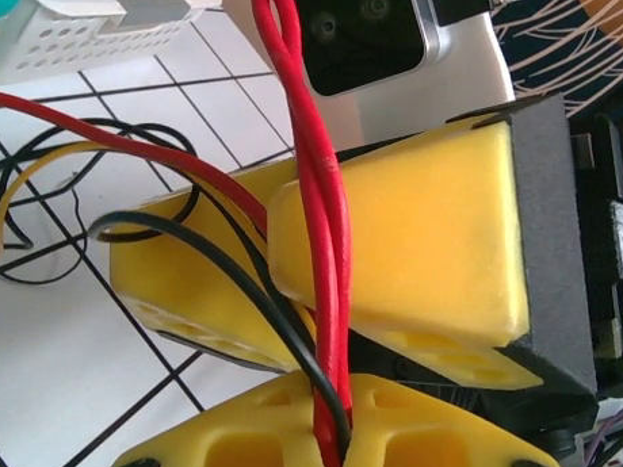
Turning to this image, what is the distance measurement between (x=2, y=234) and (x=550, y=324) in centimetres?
28.5

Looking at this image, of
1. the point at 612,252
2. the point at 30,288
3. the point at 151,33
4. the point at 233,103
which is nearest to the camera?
the point at 612,252

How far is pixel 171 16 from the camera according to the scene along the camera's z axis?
39.6cm

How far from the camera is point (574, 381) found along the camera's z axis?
0.307 feet

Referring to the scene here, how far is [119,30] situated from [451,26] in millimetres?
289

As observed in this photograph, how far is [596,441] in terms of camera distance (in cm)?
65.6

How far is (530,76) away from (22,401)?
586 millimetres

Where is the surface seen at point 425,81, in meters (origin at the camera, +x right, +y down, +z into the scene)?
(0.034, -0.045, 0.157)

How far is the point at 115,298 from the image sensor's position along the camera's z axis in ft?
1.046

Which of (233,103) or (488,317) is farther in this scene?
(233,103)

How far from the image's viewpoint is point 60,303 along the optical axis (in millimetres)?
292

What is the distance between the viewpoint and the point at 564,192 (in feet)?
0.320

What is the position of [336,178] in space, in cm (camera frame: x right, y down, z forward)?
(0.3, -0.8, 7.2)

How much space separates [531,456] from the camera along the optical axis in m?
0.066

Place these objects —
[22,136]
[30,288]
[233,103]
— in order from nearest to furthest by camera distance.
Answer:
1. [30,288]
2. [22,136]
3. [233,103]

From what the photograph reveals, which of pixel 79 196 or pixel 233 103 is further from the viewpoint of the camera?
pixel 233 103

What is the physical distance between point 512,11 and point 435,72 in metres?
0.518

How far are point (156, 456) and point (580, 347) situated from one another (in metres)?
0.073

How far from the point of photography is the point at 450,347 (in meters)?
0.084

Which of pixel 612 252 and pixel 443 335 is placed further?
pixel 612 252

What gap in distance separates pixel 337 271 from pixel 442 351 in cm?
2.8

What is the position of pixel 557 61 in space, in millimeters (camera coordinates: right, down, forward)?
(278, -195, 590)

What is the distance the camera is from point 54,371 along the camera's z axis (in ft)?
0.886
